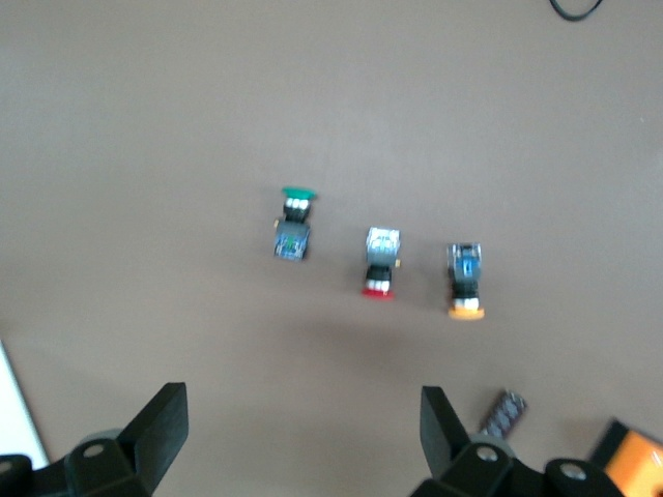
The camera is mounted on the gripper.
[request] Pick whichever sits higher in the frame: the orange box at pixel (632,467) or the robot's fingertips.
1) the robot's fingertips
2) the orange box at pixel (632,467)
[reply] 1
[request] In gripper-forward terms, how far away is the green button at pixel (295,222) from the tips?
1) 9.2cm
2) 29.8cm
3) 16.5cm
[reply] 2
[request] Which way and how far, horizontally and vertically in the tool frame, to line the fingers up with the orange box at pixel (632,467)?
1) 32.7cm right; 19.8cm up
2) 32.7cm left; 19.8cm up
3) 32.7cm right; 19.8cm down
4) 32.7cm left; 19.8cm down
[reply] 3
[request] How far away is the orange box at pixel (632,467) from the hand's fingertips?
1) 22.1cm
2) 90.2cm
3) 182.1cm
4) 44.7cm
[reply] 4
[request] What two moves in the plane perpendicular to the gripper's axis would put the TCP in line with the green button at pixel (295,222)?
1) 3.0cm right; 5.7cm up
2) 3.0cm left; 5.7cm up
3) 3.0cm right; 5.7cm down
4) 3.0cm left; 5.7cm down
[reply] 2
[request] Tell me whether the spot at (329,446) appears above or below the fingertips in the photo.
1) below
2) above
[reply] 1
